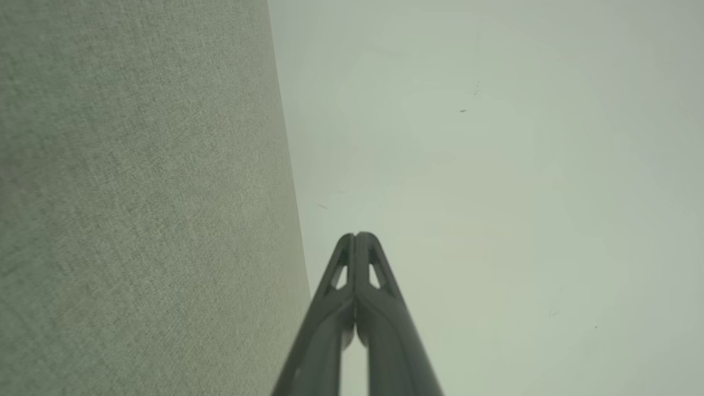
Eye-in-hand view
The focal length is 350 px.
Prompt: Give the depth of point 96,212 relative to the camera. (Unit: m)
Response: 0.157m

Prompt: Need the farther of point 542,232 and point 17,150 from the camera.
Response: point 542,232

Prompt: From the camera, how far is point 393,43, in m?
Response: 0.525m

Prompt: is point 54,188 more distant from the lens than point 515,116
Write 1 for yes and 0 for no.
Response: 0

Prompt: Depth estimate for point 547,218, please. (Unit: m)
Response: 0.572m

